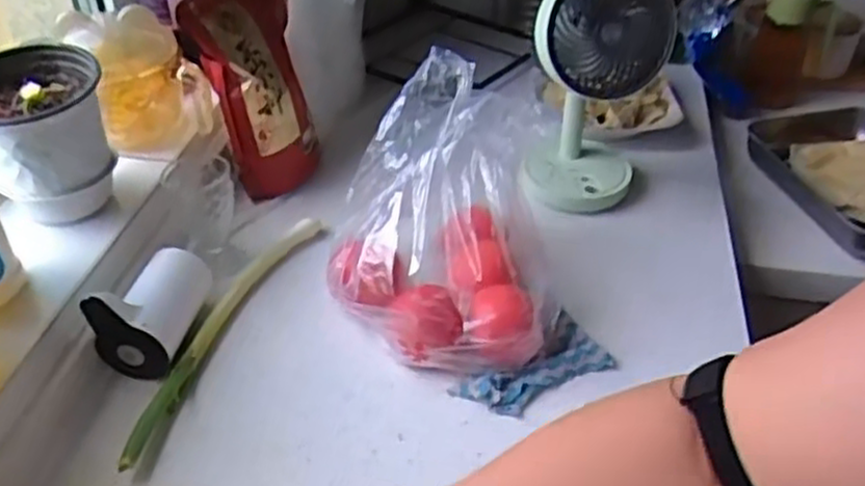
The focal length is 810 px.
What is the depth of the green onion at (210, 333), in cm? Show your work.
Edge pixels: (316, 219), (118, 464)
Actual span ≈ 29.8 cm
Span in the image = √((316 − 118)² + (464 − 219)²) = 315 px
Depth = focal length × actual span / span in the image = 810 × 29.8 / 315 = 76.6 cm
